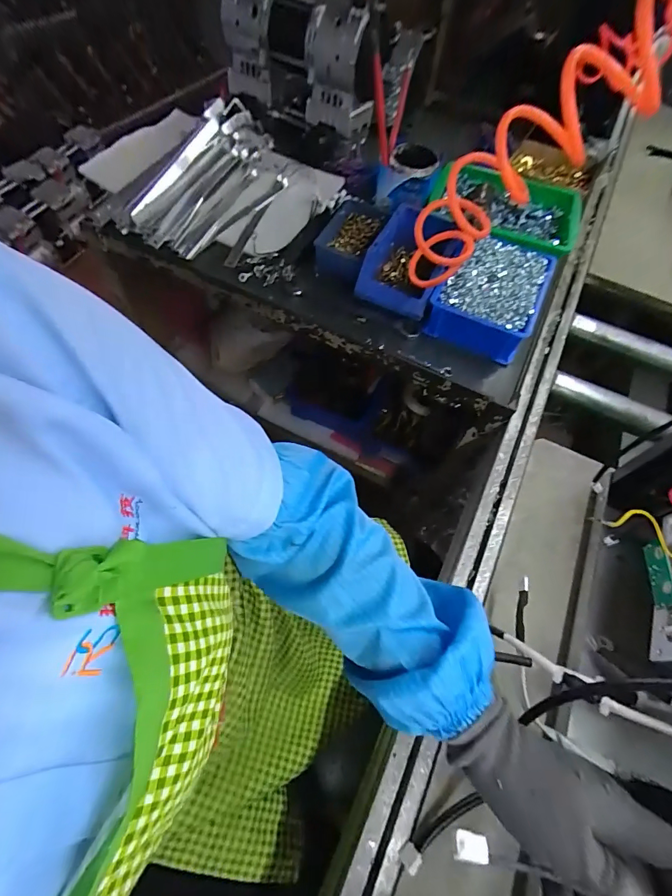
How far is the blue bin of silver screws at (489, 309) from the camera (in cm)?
63.8
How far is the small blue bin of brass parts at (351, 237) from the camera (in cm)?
69.9
